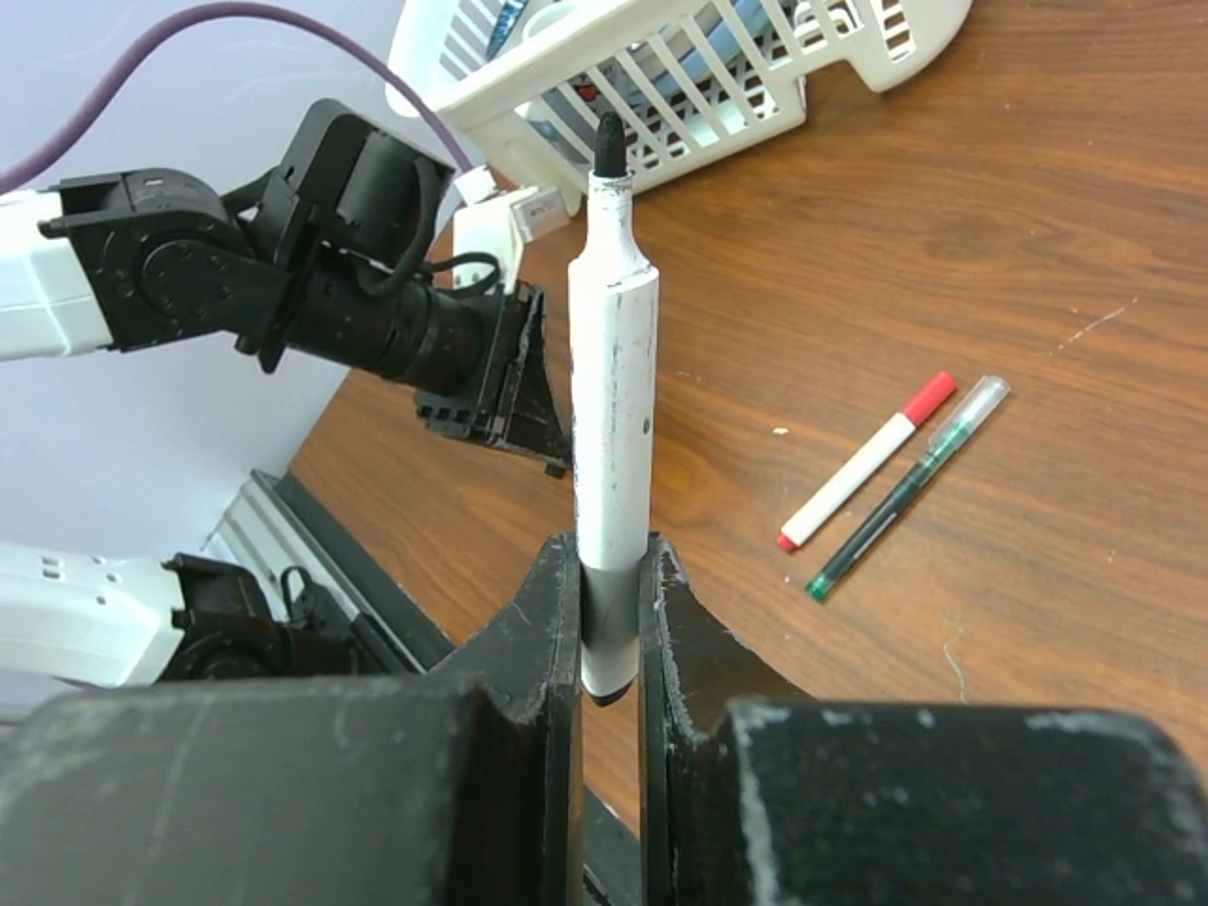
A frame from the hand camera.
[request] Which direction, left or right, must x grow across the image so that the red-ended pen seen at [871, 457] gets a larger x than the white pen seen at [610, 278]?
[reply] right
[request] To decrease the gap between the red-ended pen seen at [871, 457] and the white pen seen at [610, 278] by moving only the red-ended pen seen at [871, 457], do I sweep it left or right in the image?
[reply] left
